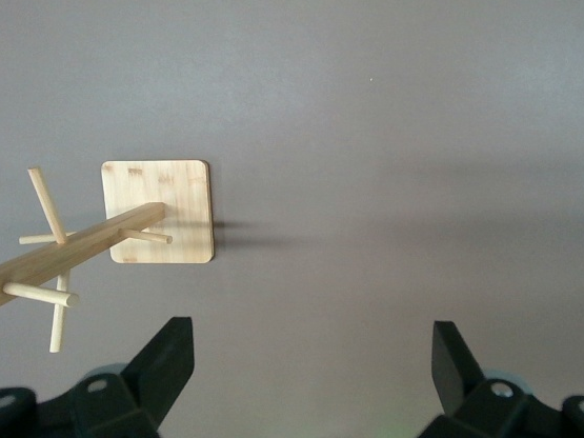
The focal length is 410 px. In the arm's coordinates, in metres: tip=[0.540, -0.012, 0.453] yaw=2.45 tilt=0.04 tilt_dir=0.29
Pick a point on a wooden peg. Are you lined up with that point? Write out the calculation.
Wooden peg: pixel (35, 172)
Spot straight below the gripper: (340, 193)
Offset right in the image ~ -0.272 m
Offset up in the image ~ 0.057 m
Image right, in the arm's axes = (cos(yaw), sin(yaw)) = (cos(2.45), sin(2.45)) = (-0.770, 0.638)
Image up, in the arm's axes = (-sin(yaw), cos(yaw)) = (-0.638, -0.770)
Move = offset right * image right + offset up * image up = -0.272 * (-0.770, 0.638) + 0.057 * (-0.638, -0.770) = (0.173, -0.217) m
Target = tip + move = (0.540, -0.012) + (0.173, -0.217) = (0.713, -0.229) m
Length of the move = sqrt(0.173**2 + (-0.217)**2) = 0.278 m
Lined up (within 0.02 m)? 0.278 >= 0.02, so no
